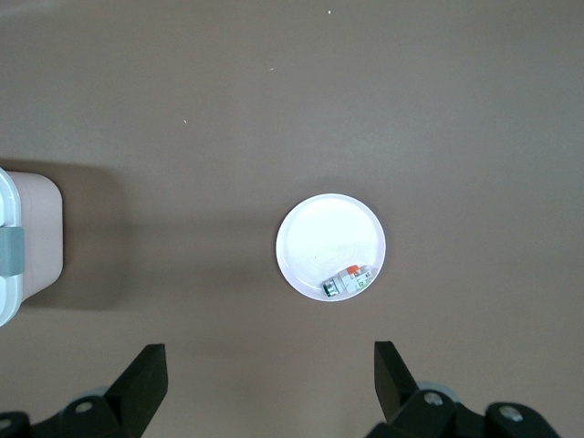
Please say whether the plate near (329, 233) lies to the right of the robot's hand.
yep
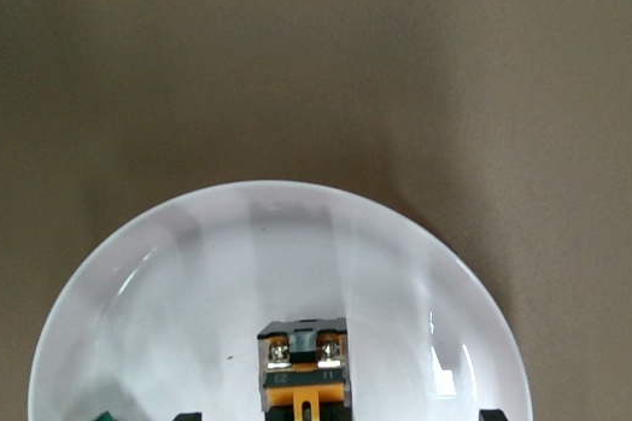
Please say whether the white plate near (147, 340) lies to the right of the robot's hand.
nope
